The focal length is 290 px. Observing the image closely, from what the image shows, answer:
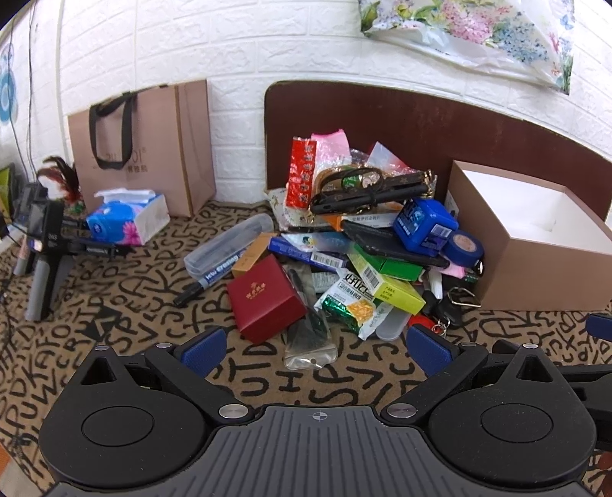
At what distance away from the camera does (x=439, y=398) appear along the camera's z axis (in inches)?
2.49

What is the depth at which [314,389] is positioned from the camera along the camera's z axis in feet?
0.816

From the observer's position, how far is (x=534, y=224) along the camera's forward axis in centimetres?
50.2

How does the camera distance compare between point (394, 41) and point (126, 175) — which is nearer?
point (394, 41)

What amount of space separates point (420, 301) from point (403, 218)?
10.6cm

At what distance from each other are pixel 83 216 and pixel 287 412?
0.722 m

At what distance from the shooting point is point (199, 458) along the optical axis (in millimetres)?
43

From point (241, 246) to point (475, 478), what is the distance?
0.401 meters

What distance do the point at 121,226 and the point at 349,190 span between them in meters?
0.380

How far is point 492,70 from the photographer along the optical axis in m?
0.370

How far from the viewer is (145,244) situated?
0.429 metres

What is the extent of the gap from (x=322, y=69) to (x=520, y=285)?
476 mm

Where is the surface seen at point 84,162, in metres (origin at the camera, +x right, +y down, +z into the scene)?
(-0.499, -0.209, 0.434)

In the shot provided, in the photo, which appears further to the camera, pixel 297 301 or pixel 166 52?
pixel 166 52

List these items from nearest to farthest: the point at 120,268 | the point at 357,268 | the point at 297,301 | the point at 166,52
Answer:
the point at 297,301 → the point at 357,268 → the point at 120,268 → the point at 166,52

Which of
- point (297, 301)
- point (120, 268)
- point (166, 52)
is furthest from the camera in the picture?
point (166, 52)

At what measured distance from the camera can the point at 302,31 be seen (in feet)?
1.299

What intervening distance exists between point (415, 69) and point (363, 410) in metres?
0.549

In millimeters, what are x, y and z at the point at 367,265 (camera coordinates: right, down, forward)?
(57, 6, 320)

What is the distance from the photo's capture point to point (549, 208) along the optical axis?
47.0cm

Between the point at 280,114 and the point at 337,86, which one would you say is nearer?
the point at 337,86

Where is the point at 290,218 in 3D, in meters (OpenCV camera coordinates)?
(-0.037, -0.056, 0.384)

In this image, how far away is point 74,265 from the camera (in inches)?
14.62
